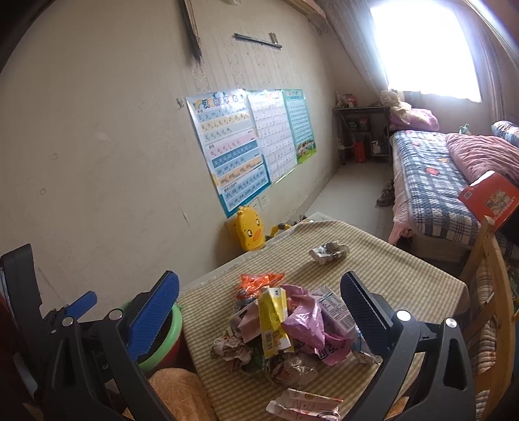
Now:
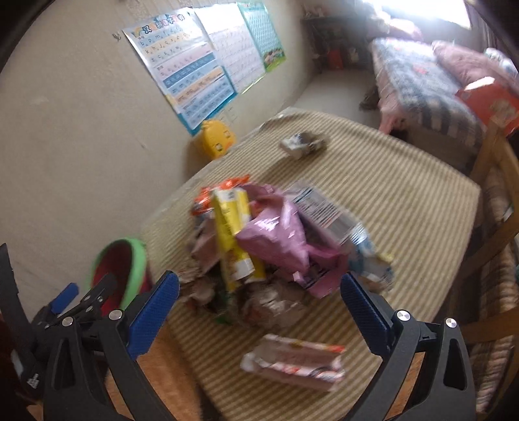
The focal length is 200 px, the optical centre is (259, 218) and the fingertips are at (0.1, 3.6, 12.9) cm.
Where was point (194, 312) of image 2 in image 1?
[231, 370]
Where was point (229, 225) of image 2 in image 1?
[277, 315]
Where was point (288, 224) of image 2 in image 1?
[316, 317]
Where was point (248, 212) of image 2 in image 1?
[286, 305]
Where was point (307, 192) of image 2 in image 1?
[329, 295]
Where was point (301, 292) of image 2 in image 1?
[315, 363]
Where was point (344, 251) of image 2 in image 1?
[350, 337]
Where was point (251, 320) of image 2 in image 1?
[278, 378]
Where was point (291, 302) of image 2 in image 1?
[309, 368]
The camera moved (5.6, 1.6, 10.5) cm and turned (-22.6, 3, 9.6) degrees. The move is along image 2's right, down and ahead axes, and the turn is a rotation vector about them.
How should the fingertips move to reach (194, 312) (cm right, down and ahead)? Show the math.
Match in image 1: (231, 370)
Lens distortion: too large to triangulate
Estimated depth ≈ 26.7 cm
Right of the camera ≈ -9.9 cm
Down from the camera ≈ 14.4 cm
From the fingertips = (right, down, depth) - fingertips = (-9.9, 14.4, 26.7) - (0.1, 3.6, 12.9) = (-10.0, 10.8, 13.8) cm
Would the fingertips close on that exact spot? no
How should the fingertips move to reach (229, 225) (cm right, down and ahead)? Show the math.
Match in image 1: (277, 315)
Lens distortion: too large to triangulate
Estimated depth ≈ 20.3 cm
Right of the camera = (x - centre x) × depth / focal length = (229 - 259) × 20.3 / 200 = -3.0 cm
Down from the camera = (y - centre y) × depth / focal length = (225 - 218) × 20.3 / 200 = 0.7 cm
From the fingertips = (right, down, depth) - fingertips = (-3.0, 0.7, 20.3) - (0.1, 3.6, 12.9) = (-3.1, -2.9, 7.4) cm
Would the fingertips close on that exact spot? no
